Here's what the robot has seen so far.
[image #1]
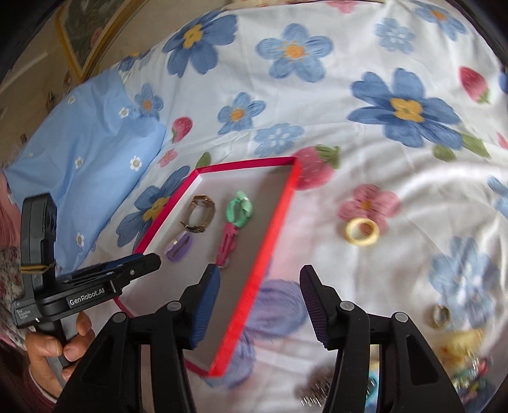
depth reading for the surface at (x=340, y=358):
4.8 centimeters
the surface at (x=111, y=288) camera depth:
11.0 centimeters
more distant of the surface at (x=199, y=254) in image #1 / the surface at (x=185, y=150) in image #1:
the surface at (x=185, y=150) in image #1
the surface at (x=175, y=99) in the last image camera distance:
52.9 centimeters
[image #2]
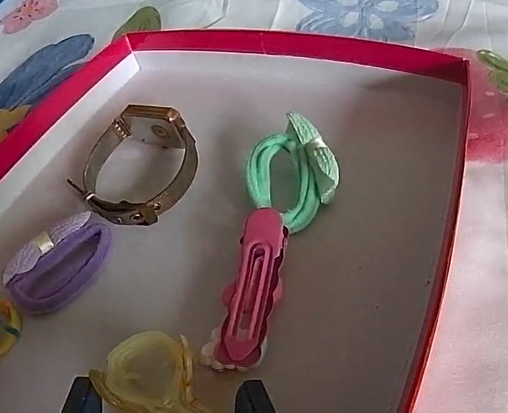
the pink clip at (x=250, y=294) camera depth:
14.9 centimeters
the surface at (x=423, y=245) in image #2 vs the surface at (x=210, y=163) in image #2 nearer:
the surface at (x=423, y=245) in image #2
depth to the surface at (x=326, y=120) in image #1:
36.6 centimeters
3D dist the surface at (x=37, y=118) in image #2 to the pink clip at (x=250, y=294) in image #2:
16.3 centimeters
